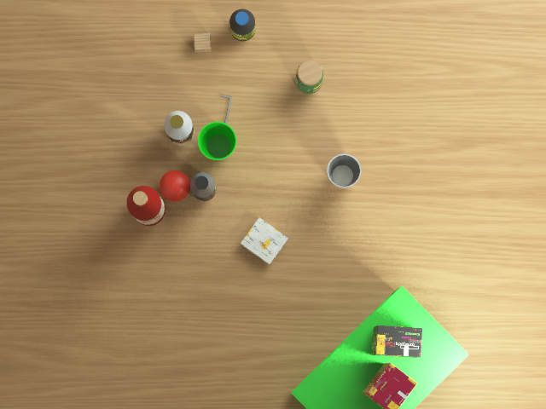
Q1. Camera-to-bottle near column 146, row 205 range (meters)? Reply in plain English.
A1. From the lens, the bottle near column 146, row 205 is about 4.3 m away.

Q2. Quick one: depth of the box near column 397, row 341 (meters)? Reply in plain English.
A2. The estimated depth of the box near column 397, row 341 from the camera is 4.1 m.

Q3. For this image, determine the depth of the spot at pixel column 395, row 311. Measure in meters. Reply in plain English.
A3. The range from the camera to the spot at pixel column 395, row 311 is 4.3 m.

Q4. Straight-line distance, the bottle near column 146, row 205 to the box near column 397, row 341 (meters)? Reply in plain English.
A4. From the bottle near column 146, row 205 to the box near column 397, row 341 it is 0.6 m.

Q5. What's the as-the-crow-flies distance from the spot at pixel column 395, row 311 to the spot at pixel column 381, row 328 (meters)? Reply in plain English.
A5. From the spot at pixel column 395, row 311 to the spot at pixel column 381, row 328 it is 0.2 m.

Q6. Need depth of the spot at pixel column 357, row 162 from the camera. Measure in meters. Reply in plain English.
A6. Seen from the camera, the spot at pixel column 357, row 162 lies at a depth of 4.4 m.

